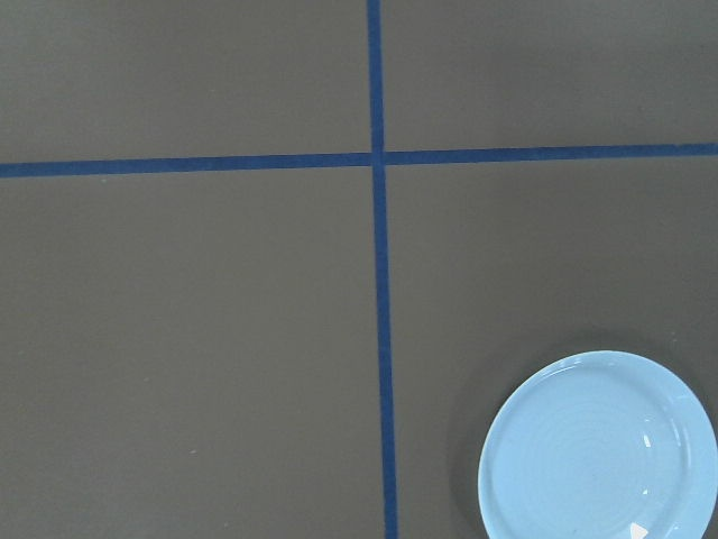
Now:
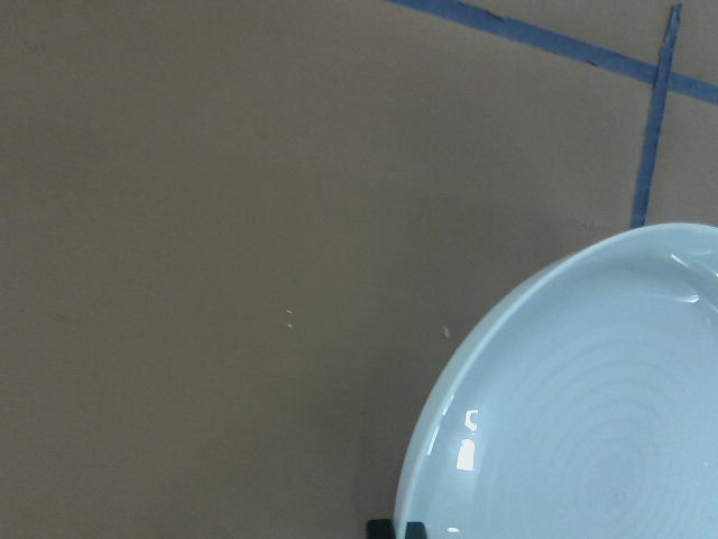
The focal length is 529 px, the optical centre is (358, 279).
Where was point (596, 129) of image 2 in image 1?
out of view
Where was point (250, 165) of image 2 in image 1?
[635, 263]
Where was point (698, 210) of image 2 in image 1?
out of view
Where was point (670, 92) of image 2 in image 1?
out of view
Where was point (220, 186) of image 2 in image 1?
[623, 277]
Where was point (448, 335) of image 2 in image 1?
out of view
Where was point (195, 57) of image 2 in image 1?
[600, 218]
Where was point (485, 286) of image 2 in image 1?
out of view
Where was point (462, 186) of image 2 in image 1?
out of view
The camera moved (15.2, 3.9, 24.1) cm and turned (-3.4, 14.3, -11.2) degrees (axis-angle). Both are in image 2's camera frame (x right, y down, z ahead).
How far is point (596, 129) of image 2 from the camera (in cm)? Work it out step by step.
Match in image 1: out of view, so can't triangulate
Estimated depth ≈ 26.4 cm
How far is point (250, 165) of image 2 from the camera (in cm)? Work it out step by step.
Match in image 1: (635, 263)
Lens distortion: small
Corrected for the turn = (635, 263) rotated by (3.4, -14.3, 11.2) degrees = (485, 272)
Disparity in x = 485 - 250 = 235 px
Pixels from centre = 485 - 358 = 127 px
Depth = (focal length × move right - pixels from centre × move ahead) / disparity = (529 × 15.2 - 127 × 24.1) / 235 = (8040.8 - 3060.7) / 235 = 4980.1 / 235 = 21.2 cm
